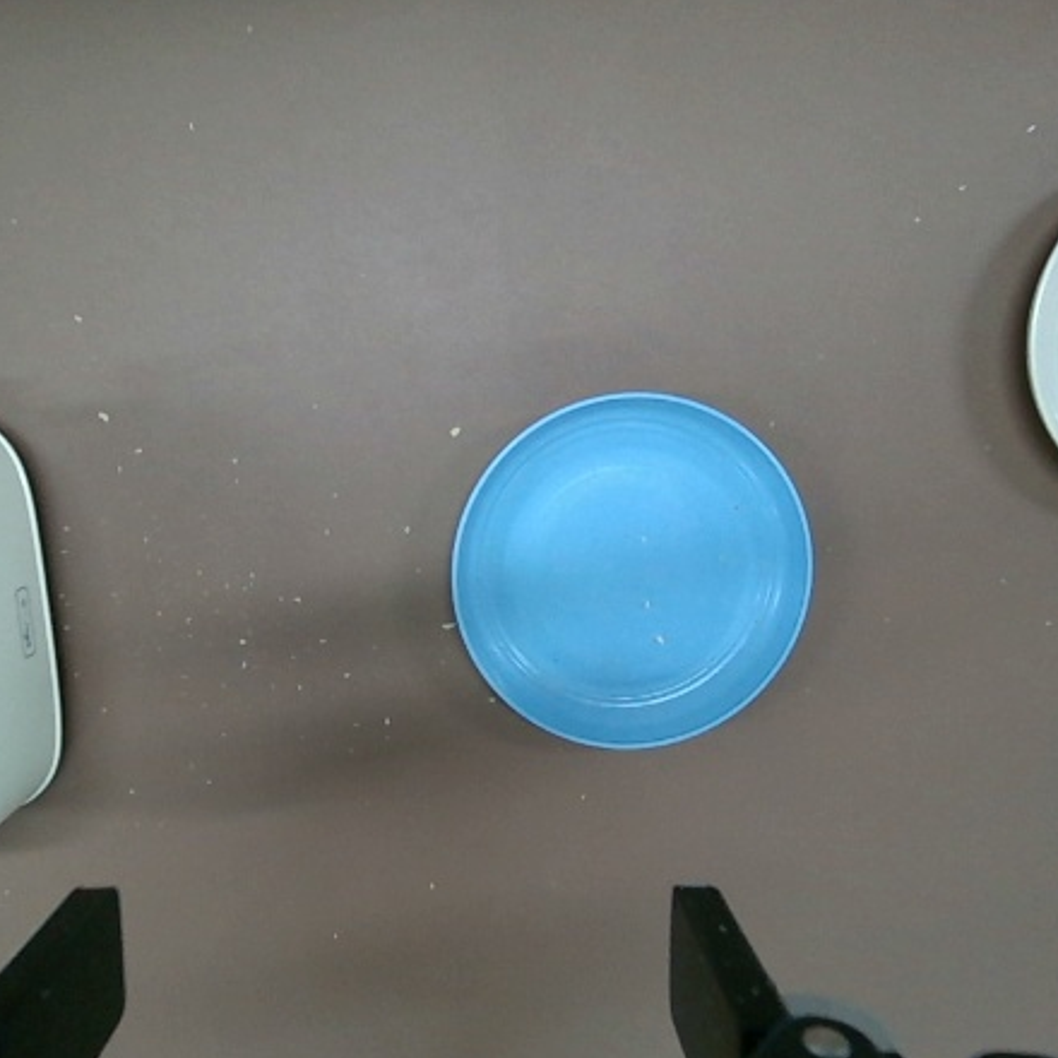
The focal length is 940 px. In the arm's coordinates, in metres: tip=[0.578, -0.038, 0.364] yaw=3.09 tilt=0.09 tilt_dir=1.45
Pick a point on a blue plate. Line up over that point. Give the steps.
Blue plate: at (633, 568)
Where the gripper would land: (444, 545)
Offset right in the picture ≈ 0.108 m
Offset up in the picture ≈ -0.014 m
Picture right, in the arm's axes = (cos(yaw), sin(yaw)) = (cos(3.09), sin(3.09)) = (-0.999, 0.052)
Picture up, in the arm's axes = (-sin(yaw), cos(yaw)) = (-0.052, -0.999)
Move = offset right × picture right + offset up × picture up = 0.108 × (-0.999, 0.052) + (-0.014) × (-0.052, -0.999) = (-0.107, 0.020) m
Goal = tip + move = (0.578, -0.038) + (-0.107, 0.020) = (0.471, -0.018) m
Length of the move = √((-0.107)² + 0.020²) = 0.109 m
Already lined up (within 0.02 m)? 0.109 ≥ 0.02, so no
